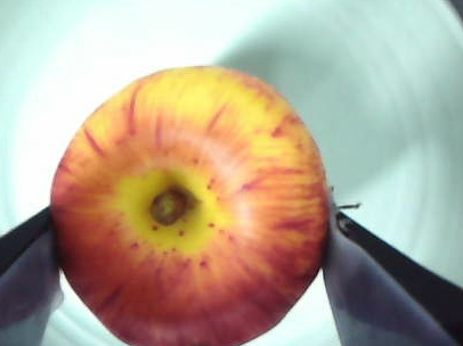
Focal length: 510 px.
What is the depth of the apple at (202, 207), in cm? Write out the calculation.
Actual size ≈ 6.1 cm
Edge pixels: (55, 230), (328, 189)
Apparent size = √((328 − 55)² + (230 − 189)²) = 276 px
Depth = focal length × actual size / apparent size = 510 × 6.1 / 276 = 11.3 cm
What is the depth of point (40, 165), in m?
0.20
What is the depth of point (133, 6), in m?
0.19
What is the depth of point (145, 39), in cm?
19.1
